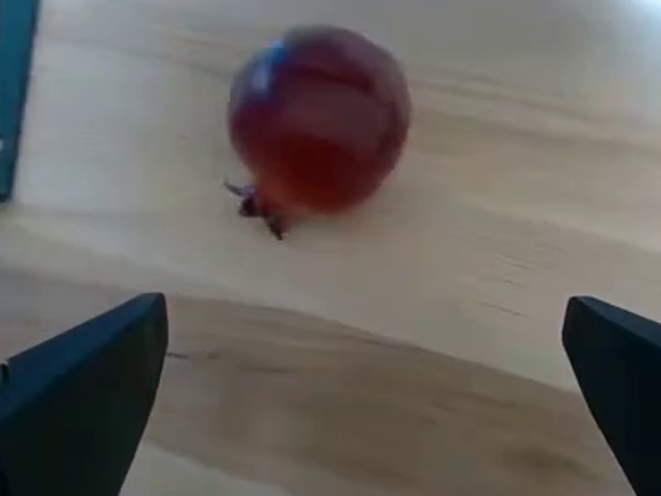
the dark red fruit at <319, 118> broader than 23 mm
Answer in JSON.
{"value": true}
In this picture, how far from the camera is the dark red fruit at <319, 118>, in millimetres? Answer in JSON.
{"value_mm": 131}
